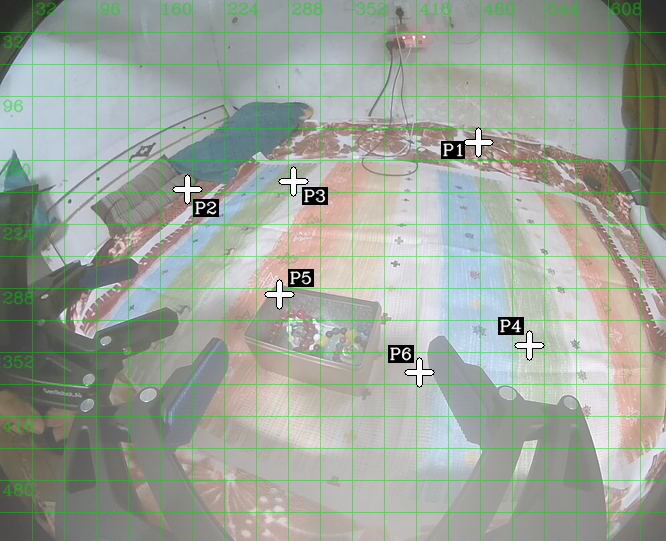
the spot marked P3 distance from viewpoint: 0.712 metres.
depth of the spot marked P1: 0.775 metres.
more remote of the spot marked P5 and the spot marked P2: The spot marked P2.
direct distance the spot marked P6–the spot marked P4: 0.175 metres.
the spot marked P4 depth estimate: 0.272 metres.
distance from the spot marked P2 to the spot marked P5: 0.735 metres.
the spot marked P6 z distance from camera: 0.277 metres.
